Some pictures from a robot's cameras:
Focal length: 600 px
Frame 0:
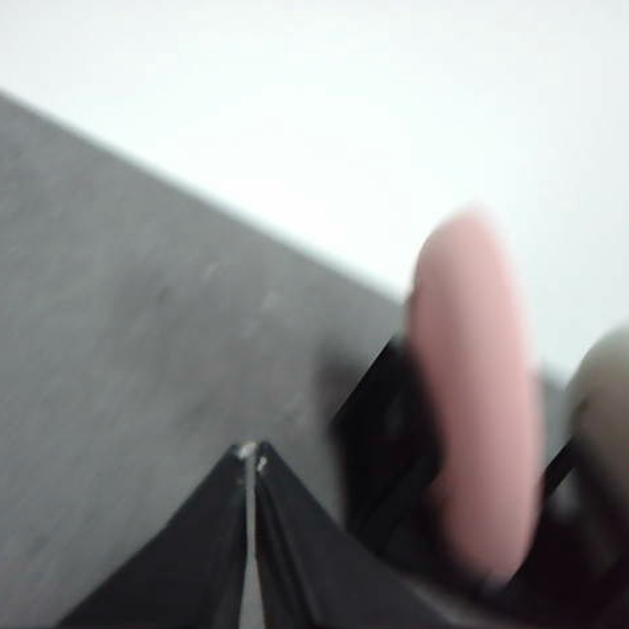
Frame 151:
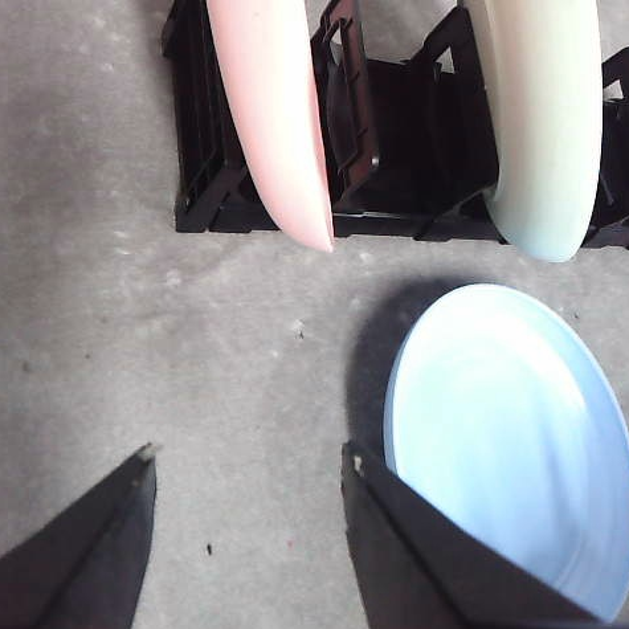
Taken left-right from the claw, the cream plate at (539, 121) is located 121 mm to the right.
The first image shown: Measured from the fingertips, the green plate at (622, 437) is 322 mm away.
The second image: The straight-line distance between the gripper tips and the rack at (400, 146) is 307 mm.
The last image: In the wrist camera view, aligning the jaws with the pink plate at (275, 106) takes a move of 8 mm to the right and 67 mm up.
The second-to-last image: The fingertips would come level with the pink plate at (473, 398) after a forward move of 152 mm.
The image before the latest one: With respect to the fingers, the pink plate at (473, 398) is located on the right.
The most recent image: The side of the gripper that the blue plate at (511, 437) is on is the right.
